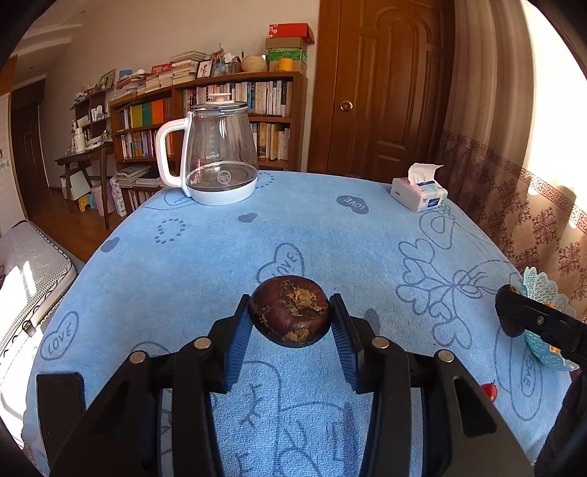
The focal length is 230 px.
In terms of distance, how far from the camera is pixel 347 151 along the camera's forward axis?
1.289 meters

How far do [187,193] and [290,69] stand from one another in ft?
3.149

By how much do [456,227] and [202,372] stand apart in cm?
52.1

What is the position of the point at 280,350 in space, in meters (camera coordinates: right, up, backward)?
(-0.010, -0.100, -0.191)

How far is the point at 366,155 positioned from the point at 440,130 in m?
0.518

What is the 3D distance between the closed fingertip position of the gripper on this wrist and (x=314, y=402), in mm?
102

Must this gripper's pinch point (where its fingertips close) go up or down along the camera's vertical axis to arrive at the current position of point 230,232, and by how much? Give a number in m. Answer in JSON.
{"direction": "up", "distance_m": 0.049}

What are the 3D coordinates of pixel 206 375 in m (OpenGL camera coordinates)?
(-0.030, -0.047, -0.065)

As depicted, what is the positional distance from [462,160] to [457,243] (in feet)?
2.437

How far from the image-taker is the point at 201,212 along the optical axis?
1.205 ft

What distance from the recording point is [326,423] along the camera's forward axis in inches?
5.33

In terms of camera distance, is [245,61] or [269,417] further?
[245,61]

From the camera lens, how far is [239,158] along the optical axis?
1.278 feet

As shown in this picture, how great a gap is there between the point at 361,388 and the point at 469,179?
1.112 m

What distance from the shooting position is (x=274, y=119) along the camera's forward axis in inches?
42.49

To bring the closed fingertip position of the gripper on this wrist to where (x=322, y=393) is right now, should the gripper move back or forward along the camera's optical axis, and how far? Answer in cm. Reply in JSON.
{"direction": "forward", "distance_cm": 2.7}

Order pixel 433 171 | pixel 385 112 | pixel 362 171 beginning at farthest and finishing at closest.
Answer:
pixel 362 171
pixel 385 112
pixel 433 171

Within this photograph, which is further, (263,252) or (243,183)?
(243,183)

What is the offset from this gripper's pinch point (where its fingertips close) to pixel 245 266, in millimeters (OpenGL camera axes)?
(-56, 4, -145)

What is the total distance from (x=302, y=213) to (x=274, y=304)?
0.301 meters

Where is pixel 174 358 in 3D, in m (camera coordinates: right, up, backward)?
(-0.046, -0.046, -0.072)

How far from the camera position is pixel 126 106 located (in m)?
1.220

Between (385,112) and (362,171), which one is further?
(362,171)

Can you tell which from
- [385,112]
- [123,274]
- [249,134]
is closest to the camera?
[123,274]

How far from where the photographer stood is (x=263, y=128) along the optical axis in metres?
1.156

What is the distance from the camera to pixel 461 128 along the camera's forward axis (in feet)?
2.422

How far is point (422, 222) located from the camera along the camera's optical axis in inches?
15.77
